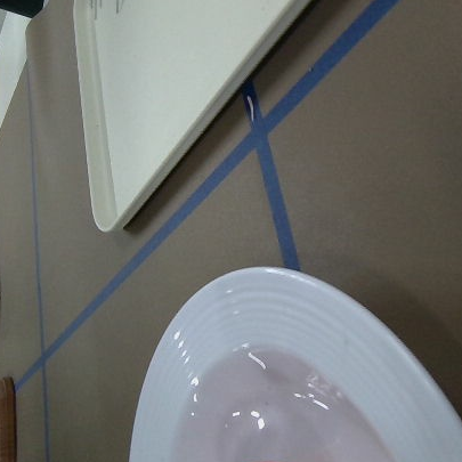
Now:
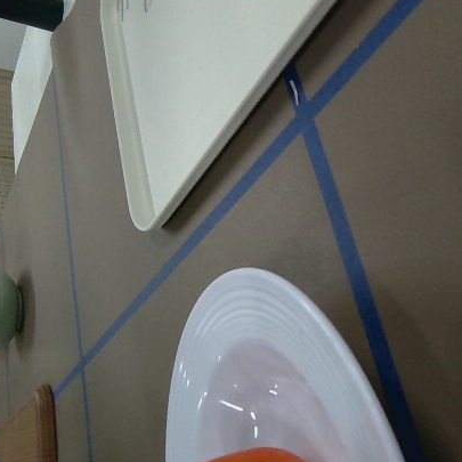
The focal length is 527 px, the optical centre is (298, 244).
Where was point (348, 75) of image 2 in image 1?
[299, 97]
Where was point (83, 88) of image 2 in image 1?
[56, 82]
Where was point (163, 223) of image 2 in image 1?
[124, 224]
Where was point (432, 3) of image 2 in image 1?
[376, 36]
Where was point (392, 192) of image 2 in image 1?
[333, 213]
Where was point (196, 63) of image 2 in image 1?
[162, 69]
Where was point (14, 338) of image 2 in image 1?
out of view
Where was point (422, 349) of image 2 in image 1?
hidden
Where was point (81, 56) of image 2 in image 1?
[55, 50]
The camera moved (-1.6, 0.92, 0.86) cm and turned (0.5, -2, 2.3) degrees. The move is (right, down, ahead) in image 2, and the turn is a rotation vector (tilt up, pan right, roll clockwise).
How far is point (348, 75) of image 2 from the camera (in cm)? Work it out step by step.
Same point in image 1: (299, 97)
Lens distortion: small
With the camera's turn undone = (299, 97) rotated by (-0.5, 2, -2.3) degrees = (312, 102)
Parallax in x = 312 - 348 = -36 px
Pixels from centre = 312 - 298 = 14 px
Depth = (focal length * move right - pixels from centre * move ahead) / parallax = (527 * (-1.6) - 14 * 0.86) / (-36) = (-843.2 - 12.04) / (-36) = -855.24 / (-36) = 23.8 cm
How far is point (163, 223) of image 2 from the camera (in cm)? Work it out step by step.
Same point in image 1: (124, 224)
Lens distortion: small
With the camera's turn undone = (124, 224) rotated by (-0.5, 2, -2.3) degrees = (144, 235)
Parallax in x = 144 - 163 = -19 px
Pixels from centre = 144 - 298 = -154 px
Depth = (focal length * move right - pixels from centre * move ahead) / parallax = (527 * (-1.6) - (-154) * 0.86) / (-19) = (-843.2 - (-132.44)) / (-19) = -710.76 / (-19) = 37.4 cm
